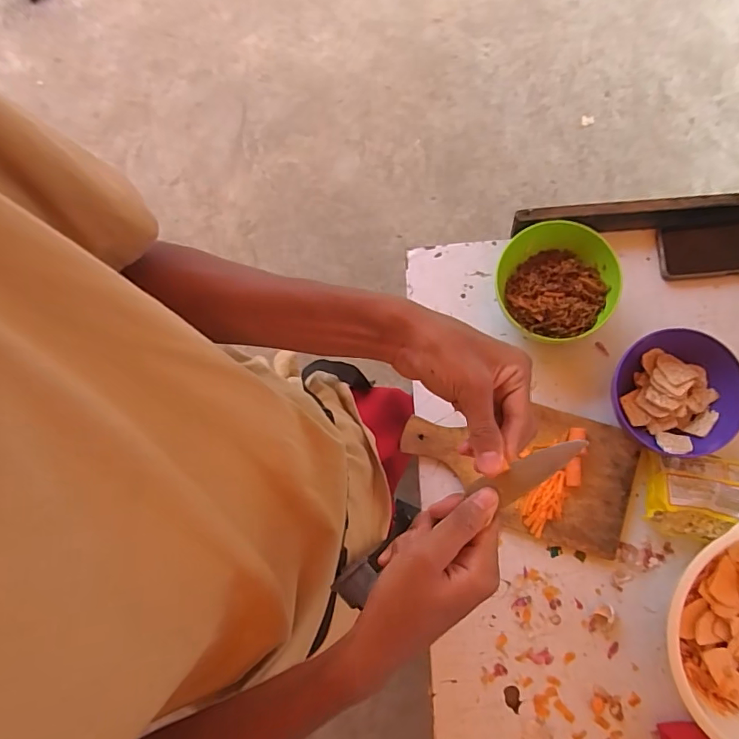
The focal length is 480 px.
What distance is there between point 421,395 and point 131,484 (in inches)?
17.49

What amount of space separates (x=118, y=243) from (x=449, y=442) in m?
0.419

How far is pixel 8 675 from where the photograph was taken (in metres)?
0.174

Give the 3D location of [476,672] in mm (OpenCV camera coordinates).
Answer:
(132, 376, 538)

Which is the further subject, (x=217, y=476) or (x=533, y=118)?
(x=533, y=118)

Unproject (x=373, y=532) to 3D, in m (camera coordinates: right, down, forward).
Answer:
(0.006, 0.166, 0.466)

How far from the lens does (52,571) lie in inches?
7.74

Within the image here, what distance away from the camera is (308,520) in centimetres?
35.3

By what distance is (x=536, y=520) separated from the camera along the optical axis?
55.8 cm

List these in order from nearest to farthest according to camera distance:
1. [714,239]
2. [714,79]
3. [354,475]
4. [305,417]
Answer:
[305,417], [354,475], [714,239], [714,79]

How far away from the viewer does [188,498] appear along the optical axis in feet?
0.883

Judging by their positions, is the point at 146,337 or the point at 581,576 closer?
the point at 146,337

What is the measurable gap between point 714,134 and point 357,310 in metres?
1.756

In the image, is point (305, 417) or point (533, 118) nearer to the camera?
point (305, 417)

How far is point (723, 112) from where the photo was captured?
59.14 inches

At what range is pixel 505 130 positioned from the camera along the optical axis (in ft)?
5.294

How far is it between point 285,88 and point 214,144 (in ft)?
0.996

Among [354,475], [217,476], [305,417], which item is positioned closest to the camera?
[217,476]

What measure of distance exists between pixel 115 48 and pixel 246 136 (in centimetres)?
52.0

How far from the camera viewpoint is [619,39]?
1.632 meters

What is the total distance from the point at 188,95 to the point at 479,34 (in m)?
1.012

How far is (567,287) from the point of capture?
0.600 meters

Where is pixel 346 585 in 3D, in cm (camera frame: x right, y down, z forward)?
(-1.5, 15.7, 33.2)
